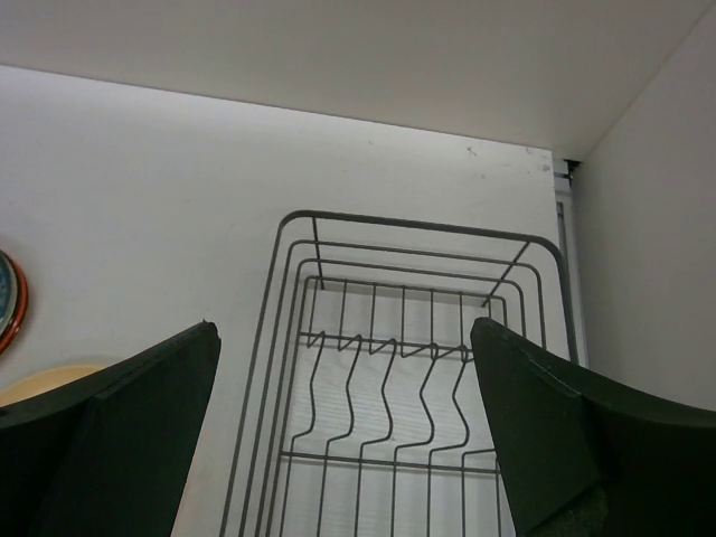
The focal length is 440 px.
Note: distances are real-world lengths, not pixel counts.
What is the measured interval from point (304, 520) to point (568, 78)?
522 mm

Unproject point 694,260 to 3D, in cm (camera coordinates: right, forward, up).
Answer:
(29.4, 38.5, 1.0)

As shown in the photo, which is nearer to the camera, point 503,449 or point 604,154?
point 503,449

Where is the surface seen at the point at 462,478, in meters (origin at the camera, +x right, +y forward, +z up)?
(0.093, 0.400, -0.188)

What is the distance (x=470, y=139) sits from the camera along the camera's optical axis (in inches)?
22.64

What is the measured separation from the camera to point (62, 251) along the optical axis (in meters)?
0.46

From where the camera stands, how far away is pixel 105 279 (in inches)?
17.87

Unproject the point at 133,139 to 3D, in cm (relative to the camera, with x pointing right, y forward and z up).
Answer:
(-27.4, 53.0, 16.0)

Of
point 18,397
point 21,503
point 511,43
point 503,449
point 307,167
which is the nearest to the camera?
point 21,503

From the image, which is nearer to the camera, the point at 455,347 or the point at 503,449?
the point at 503,449

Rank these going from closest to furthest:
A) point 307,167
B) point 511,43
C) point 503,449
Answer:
point 503,449
point 511,43
point 307,167

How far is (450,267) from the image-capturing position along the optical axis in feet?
1.62

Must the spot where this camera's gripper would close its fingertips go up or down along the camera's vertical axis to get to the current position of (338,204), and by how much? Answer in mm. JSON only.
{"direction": "up", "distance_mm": 98}

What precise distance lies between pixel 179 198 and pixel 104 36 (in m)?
0.22

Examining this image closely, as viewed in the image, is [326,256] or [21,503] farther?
[326,256]

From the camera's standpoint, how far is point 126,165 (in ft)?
1.69

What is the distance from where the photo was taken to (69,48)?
1.776 ft

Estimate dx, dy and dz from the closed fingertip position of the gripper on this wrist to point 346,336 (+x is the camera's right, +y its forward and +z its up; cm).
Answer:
(-0.9, 30.2, -4.6)

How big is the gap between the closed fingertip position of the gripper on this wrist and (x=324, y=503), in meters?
0.30

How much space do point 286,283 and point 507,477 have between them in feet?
1.23

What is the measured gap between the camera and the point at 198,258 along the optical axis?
47.2 centimetres

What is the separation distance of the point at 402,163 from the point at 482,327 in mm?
437

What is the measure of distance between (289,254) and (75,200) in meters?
0.26

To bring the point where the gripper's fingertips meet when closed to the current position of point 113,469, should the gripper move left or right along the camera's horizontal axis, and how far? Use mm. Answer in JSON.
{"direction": "left", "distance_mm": 43}

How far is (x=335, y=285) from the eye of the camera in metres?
0.47

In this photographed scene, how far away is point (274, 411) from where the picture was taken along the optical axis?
1.359ft

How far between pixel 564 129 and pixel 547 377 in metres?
0.54
